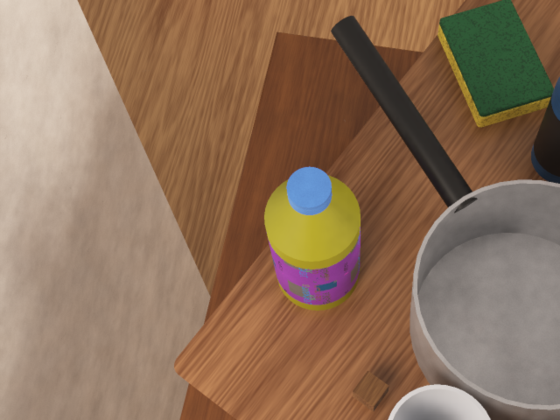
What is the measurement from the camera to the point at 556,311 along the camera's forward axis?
29.69 inches

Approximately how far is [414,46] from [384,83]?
1.29 meters

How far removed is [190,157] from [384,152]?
1119 millimetres

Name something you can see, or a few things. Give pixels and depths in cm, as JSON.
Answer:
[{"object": "cube", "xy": [370, 391], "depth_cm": 72.3}]

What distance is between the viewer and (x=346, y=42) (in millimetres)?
732

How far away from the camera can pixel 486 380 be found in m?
0.74

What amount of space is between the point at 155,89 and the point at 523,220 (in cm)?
132.6

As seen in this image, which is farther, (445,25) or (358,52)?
(445,25)

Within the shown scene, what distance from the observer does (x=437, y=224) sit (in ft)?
2.27

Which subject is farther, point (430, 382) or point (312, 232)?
point (430, 382)

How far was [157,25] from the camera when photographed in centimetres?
204.0

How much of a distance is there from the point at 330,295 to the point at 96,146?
16.22 inches

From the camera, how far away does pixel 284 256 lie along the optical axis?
2.223 ft

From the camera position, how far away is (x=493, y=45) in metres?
0.83

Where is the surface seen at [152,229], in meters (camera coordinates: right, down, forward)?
(-0.177, 0.027, 1.319)

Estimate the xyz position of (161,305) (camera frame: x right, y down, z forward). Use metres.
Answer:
(-0.179, 0.145, 1.433)

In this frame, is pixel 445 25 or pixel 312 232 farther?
pixel 445 25

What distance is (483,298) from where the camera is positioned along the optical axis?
76.2 centimetres
